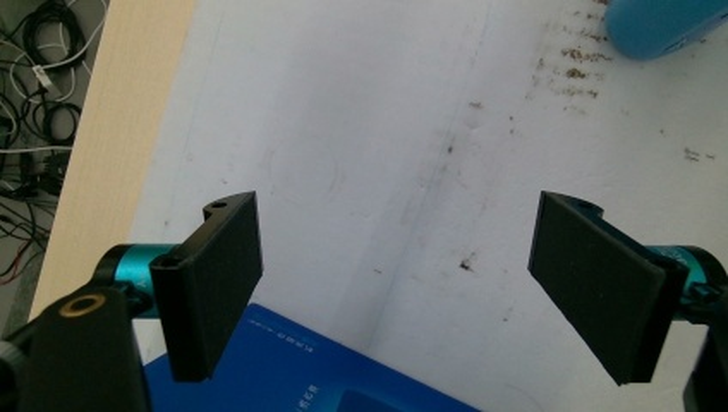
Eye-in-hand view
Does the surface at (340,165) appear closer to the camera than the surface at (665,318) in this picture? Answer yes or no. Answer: no
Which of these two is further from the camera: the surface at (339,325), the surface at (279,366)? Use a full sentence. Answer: In this photo, of the surface at (339,325) and the surface at (279,366), the more distant one is the surface at (339,325).
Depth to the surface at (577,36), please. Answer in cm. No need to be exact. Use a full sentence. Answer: From the lens, the surface at (577,36) is about 22 centimetres away.
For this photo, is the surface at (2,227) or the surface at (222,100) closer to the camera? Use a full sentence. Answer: Comparing the surface at (2,227) with the surface at (222,100), the nearer to the camera is the surface at (222,100).
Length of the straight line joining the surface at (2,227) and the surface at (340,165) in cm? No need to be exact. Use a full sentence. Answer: In the real scene, the surface at (2,227) and the surface at (340,165) are separated by 142 centimetres, point to point.
